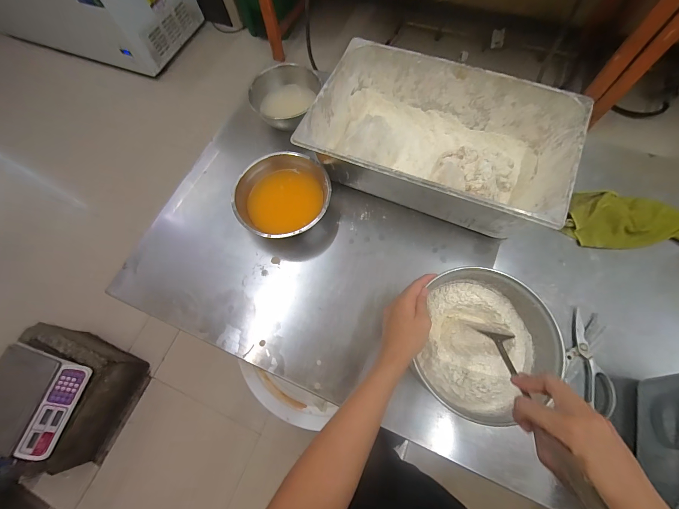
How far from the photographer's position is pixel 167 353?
4.942 ft

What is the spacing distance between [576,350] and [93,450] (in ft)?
6.155

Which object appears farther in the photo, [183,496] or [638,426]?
[183,496]

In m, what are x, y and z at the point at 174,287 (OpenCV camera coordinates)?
(-0.353, 0.072, 0.623)

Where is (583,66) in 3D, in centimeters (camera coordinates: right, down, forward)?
(163.9, -126.5, 196.5)

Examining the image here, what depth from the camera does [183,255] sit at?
0.655 m

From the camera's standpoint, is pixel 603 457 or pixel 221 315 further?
pixel 221 315

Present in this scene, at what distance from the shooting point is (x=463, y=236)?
0.653 meters

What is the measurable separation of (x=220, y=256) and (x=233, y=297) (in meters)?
0.100

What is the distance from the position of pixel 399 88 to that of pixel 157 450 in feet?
6.211

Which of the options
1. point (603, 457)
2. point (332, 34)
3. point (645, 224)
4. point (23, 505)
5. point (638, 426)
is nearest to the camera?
point (603, 457)

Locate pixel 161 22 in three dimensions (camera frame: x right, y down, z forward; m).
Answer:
(-1.142, -1.489, 1.876)

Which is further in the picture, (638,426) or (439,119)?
(439,119)

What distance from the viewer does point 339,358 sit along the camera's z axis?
1.905 feet

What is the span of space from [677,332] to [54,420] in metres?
1.925

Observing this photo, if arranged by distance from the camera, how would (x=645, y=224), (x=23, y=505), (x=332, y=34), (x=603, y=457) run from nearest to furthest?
(x=603, y=457), (x=645, y=224), (x=23, y=505), (x=332, y=34)

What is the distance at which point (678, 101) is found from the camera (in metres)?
1.819

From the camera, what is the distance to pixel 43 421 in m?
1.117

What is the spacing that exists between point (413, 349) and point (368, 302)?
0.648ft

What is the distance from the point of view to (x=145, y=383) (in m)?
1.417

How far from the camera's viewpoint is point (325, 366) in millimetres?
576

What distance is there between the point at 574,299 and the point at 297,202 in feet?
2.061

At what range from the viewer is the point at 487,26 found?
80.43 inches
